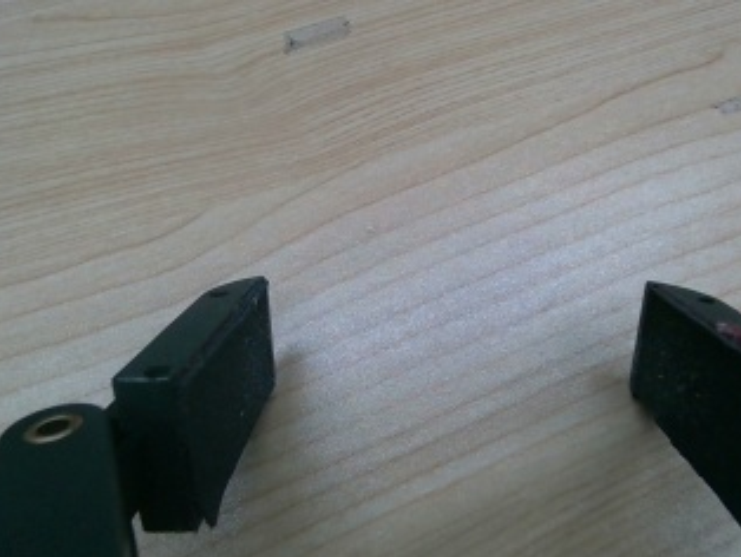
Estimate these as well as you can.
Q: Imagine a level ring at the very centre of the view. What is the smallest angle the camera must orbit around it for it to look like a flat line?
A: around 63 deg
